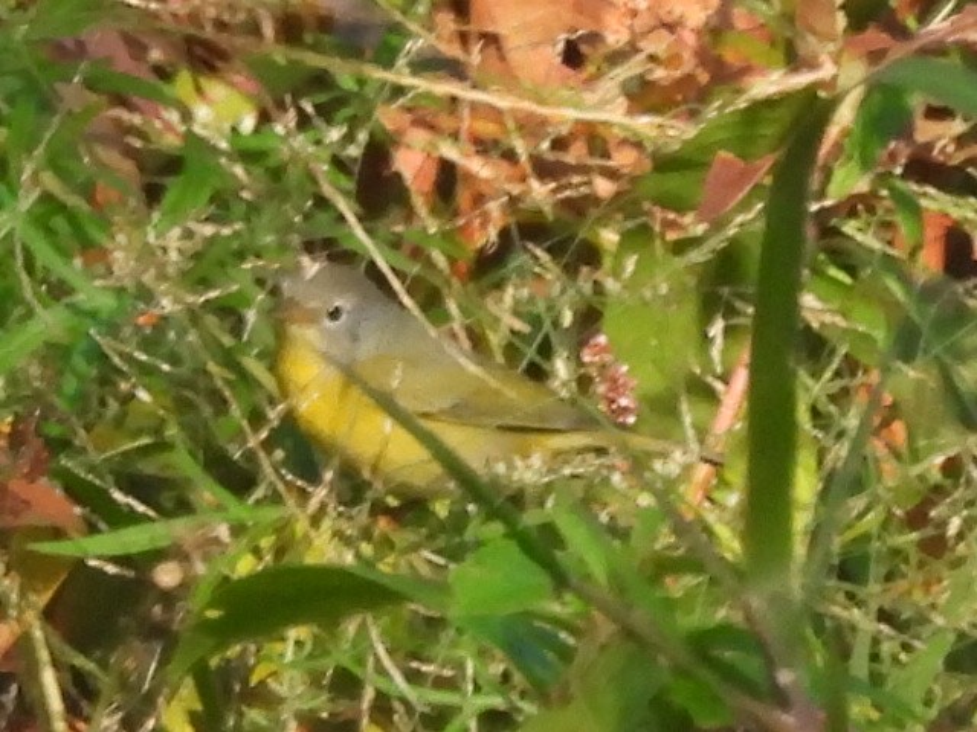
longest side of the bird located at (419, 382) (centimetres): 10.3
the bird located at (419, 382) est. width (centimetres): 4.1
